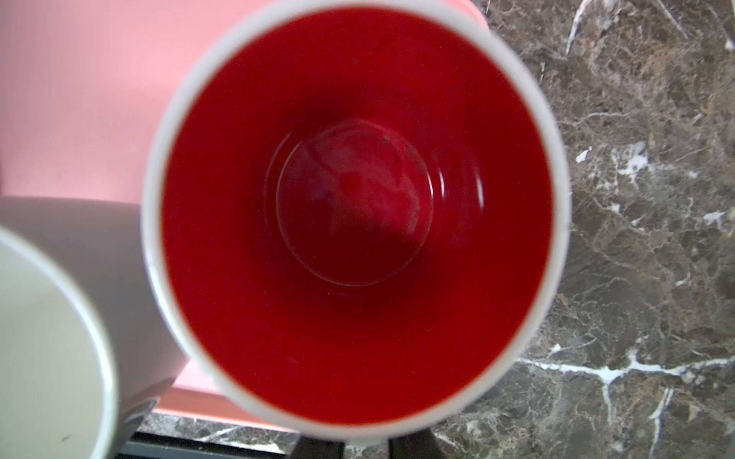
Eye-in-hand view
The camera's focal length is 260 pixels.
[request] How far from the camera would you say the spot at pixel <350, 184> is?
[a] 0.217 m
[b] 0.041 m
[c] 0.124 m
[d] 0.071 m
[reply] [c]
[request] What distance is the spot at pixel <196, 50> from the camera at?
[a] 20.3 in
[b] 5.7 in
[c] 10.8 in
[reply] [b]
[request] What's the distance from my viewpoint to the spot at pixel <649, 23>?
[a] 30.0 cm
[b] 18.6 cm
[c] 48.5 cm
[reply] [b]
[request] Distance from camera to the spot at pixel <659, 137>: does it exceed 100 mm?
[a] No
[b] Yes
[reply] [b]
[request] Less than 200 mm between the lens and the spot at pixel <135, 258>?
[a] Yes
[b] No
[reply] [a]
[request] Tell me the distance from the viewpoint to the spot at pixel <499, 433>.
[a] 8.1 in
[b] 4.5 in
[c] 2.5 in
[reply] [a]
